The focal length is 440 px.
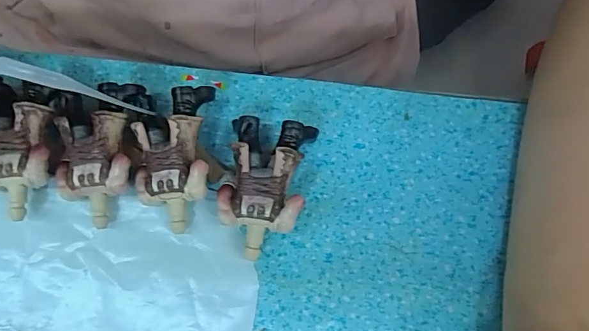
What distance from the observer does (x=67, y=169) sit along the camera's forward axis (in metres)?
0.18

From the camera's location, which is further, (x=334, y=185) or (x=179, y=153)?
(x=334, y=185)

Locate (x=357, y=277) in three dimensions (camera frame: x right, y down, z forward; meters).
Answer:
(0.027, 0.049, 0.192)

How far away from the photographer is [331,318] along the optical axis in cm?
18.8

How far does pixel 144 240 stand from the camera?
190 millimetres

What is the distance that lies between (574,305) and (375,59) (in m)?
0.28

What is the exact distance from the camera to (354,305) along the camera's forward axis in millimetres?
190

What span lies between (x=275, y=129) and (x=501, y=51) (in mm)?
984

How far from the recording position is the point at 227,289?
18.5cm

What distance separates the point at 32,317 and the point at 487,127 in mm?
223

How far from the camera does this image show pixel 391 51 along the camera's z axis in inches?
15.71

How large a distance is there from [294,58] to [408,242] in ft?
0.66

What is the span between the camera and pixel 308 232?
194mm

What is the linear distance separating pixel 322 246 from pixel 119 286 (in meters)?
0.09

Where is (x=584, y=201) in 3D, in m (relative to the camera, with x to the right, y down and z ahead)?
(0.101, 0.013, 0.161)

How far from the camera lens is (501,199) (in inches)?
8.18

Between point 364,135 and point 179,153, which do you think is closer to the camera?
point 179,153

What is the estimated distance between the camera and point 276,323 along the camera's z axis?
0.610 ft

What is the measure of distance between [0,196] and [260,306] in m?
0.13

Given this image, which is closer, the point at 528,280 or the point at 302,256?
the point at 528,280

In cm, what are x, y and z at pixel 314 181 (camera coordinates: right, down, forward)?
(0.9, 0.8, 20.2)
